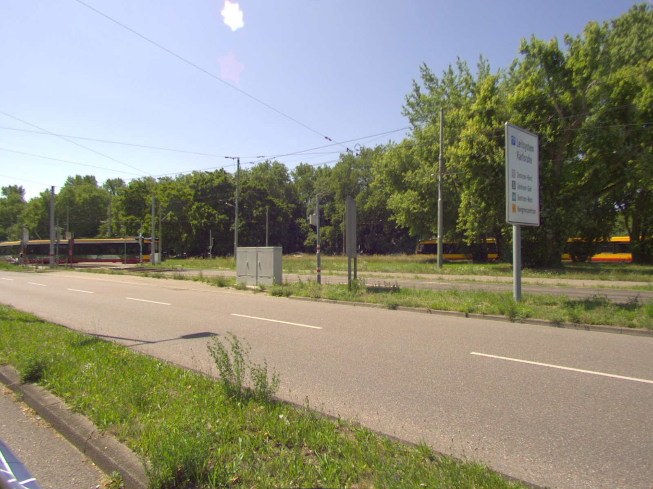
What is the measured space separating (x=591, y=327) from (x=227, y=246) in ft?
216

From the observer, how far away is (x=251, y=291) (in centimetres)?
1627

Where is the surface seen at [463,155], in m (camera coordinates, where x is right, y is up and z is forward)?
(8.15, 5.22, 24.54)

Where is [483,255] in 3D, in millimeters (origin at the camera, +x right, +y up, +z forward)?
(16122, -1138, 42332)

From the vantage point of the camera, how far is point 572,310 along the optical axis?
9221 millimetres

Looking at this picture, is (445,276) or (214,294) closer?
(214,294)

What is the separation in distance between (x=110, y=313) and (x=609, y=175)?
27.2 meters

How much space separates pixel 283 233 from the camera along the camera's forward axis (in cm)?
7906

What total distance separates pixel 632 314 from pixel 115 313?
11.6 meters

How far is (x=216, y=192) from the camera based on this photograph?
7284 centimetres

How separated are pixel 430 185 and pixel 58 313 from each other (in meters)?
33.8

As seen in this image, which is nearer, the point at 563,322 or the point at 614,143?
the point at 563,322

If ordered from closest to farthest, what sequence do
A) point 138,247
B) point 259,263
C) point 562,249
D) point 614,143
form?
1. point 259,263
2. point 614,143
3. point 562,249
4. point 138,247

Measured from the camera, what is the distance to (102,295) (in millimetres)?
15215

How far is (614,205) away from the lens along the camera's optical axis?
34450 mm

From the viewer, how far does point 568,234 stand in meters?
25.0

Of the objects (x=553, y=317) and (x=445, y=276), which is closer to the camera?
(x=553, y=317)

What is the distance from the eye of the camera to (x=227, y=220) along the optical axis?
228 ft

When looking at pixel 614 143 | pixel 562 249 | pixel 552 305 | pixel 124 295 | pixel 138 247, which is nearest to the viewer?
pixel 552 305

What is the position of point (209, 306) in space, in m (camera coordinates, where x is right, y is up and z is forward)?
(-3.39, -1.75, 11.71)

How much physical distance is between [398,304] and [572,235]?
1960cm

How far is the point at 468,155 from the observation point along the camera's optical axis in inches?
966

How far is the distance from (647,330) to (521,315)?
7.10 feet
